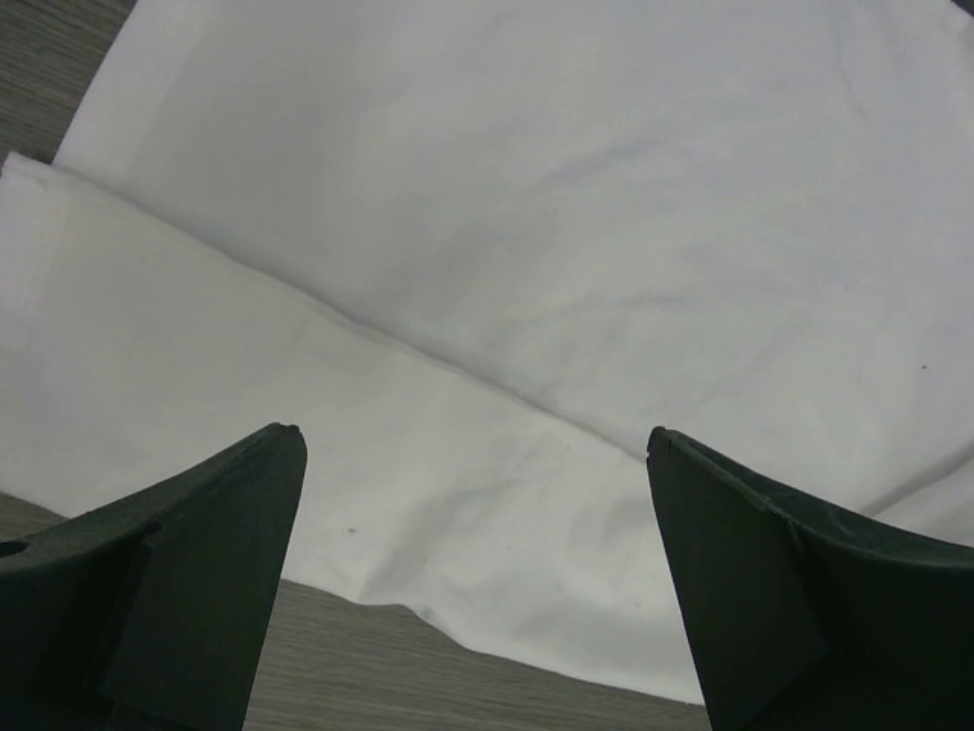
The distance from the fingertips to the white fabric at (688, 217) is eighteen centimetres.
